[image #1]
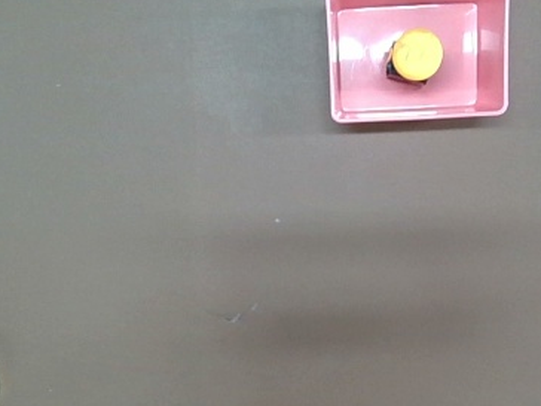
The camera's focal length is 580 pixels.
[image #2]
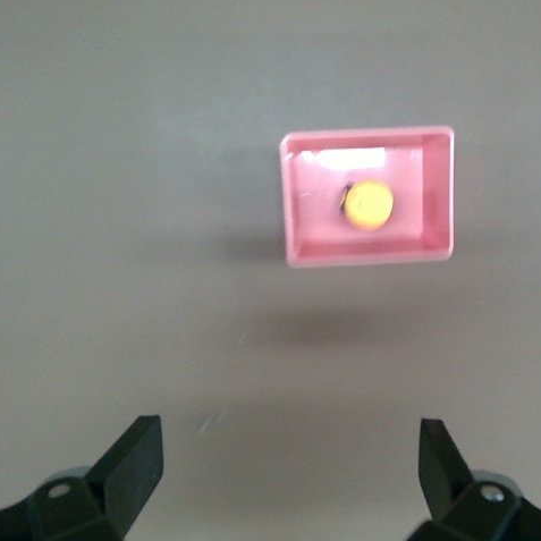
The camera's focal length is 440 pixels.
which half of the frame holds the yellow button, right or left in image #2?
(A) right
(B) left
(A)
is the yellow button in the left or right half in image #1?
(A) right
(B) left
(A)
